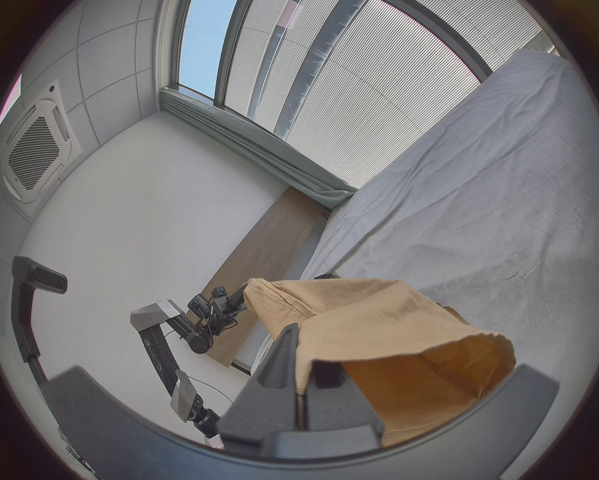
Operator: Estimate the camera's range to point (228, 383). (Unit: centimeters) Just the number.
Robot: 75.7
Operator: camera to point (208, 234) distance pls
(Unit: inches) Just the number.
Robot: 42.6
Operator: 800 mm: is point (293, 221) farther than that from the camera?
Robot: Yes.
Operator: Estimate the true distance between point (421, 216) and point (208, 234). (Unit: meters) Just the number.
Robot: 1.226
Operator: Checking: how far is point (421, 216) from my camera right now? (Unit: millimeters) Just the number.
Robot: 419
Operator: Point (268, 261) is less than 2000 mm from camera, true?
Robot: Yes.
